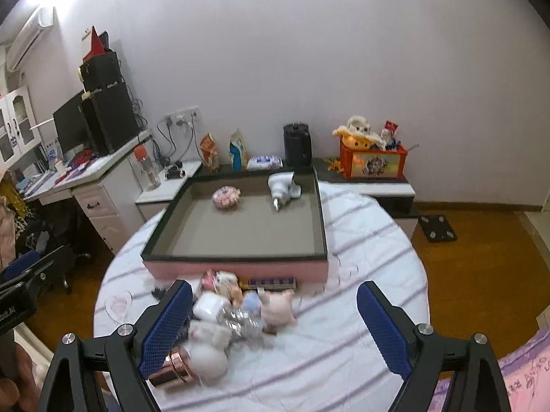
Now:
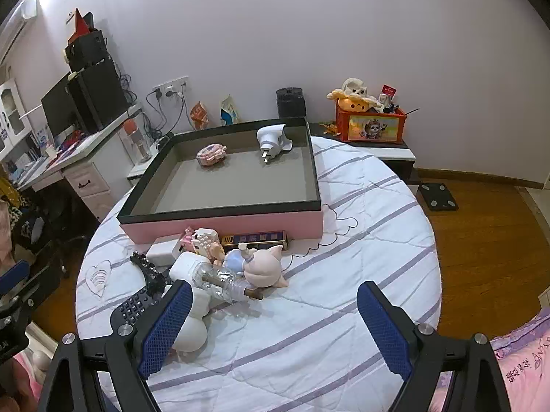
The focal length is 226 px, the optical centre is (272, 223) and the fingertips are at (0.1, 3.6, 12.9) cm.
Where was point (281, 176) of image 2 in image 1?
[291, 226]
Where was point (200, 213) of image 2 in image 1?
[220, 257]
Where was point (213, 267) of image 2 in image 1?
[233, 307]
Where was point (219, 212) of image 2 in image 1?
[237, 258]
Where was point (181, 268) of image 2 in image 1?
[204, 306]
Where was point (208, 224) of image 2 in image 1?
[226, 267]
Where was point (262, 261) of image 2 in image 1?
[275, 303]
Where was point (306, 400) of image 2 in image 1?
out of view
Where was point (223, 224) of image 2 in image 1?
[240, 269]
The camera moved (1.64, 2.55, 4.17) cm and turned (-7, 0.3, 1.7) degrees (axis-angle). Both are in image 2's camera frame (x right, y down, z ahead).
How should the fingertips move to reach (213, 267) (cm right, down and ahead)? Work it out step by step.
Match in image 1: (233, 307)
Lens distortion: small
Corrected for the turn = (233, 307) rotated by (7, -0.3, -1.7) degrees = (235, 278)
Shift in x = 235 − 213 = 22 px
Pixels from centre = 235 − 272 = -37 px
Depth = (focal length × move right − pixels from centre × move ahead) / shift = (226 × 1.64 − (-37) × 4.17) / 22 = (370.64 − (-154.29)) / 22 = 524.93 / 22 = 23.9 cm
Right of the camera ≈ -6.5 cm
Down from the camera ≈ 4.9 cm
Offset = (right, down, depth) − fingertips = (-6.5, 4.9, 23.9) − (0.1, 3.6, 12.9) = (-6.6, 1.3, 11.0) cm
Between the fingers? no
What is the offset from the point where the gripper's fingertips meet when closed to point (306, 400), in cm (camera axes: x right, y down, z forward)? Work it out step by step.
Match in image 1: out of view, so can't triangulate
Estimated depth ≈ 15.2 cm
Right of the camera ≈ 3.0 cm
Down from the camera ≈ 15.6 cm
Offset = (right, down, depth) − fingertips = (3.0, 15.6, 15.2) − (0.1, 3.6, 12.9) = (2.9, 12.0, 2.3) cm
Between the fingers? no
